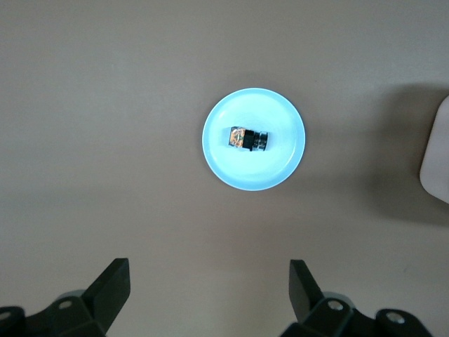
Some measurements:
To line up with the blue plate at pixel (256, 109), the gripper must shift right.
Measured from the camera, the blue plate at pixel (256, 109) is 19.4 inches away.
